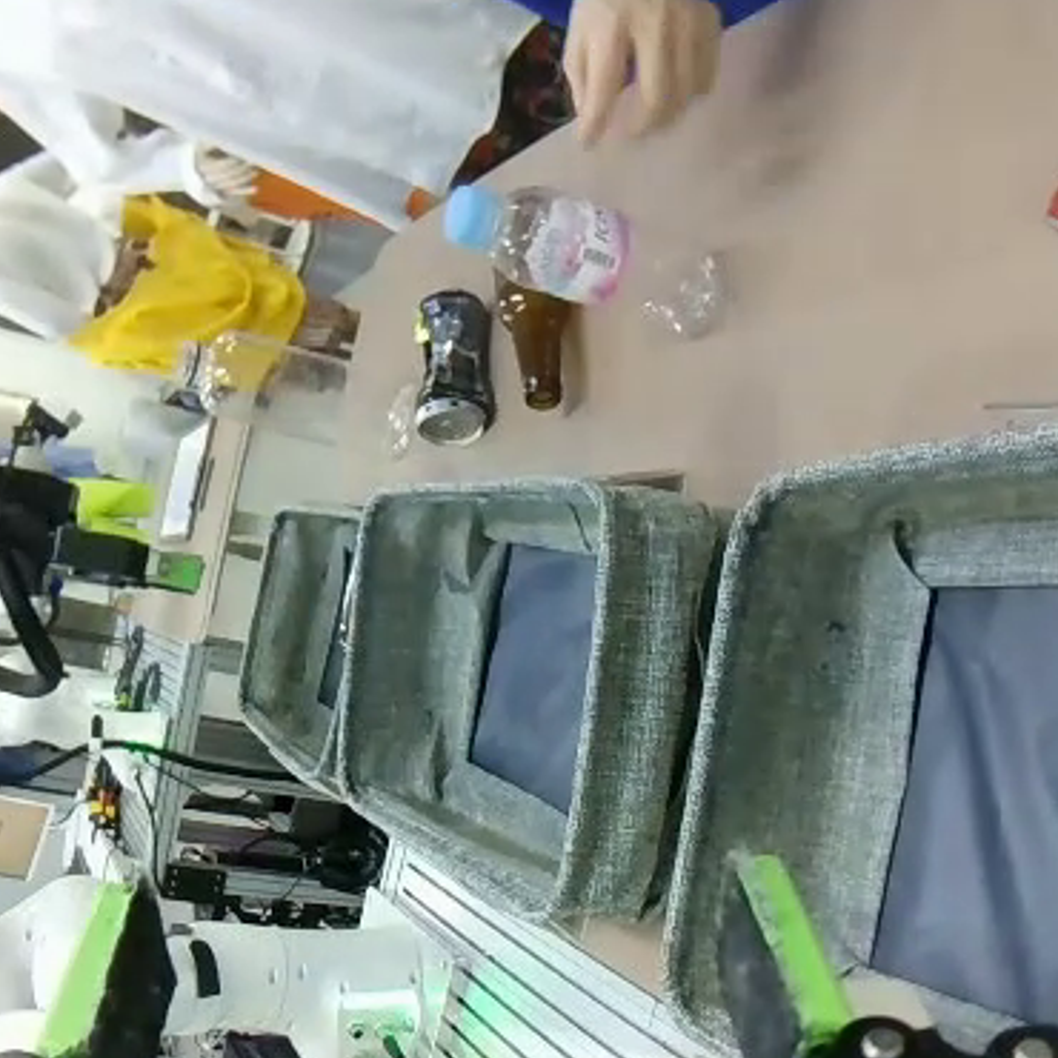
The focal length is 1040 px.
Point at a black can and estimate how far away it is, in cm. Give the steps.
Position in the image: (453, 318)
Edges: (454, 290), (454, 444)
Size in the image = 444 - 290 = 154 px
True size ≈ 13.2 cm
Distance = focal length · true size / size in the image = 1040 · 13.2 / 154 = 89.1 cm
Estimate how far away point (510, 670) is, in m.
0.707
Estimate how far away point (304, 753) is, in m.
0.908
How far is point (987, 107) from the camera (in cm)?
39.5
